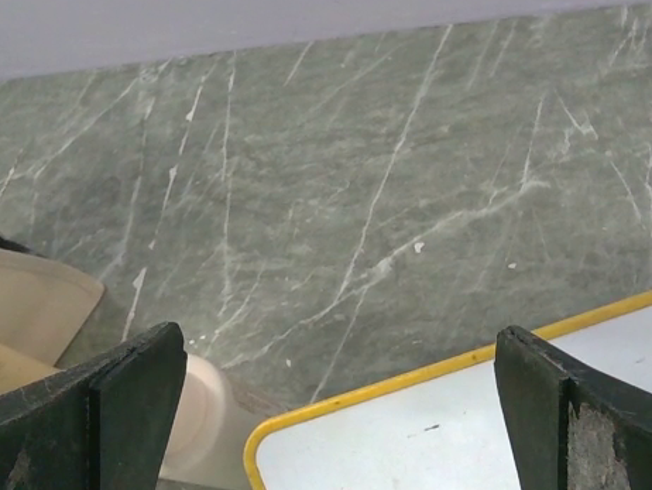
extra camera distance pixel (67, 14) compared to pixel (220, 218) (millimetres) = 109
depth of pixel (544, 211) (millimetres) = 435
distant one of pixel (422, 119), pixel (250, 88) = pixel (250, 88)
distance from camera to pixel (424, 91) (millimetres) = 531
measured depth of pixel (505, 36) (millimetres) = 532
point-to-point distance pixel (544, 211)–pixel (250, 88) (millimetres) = 336
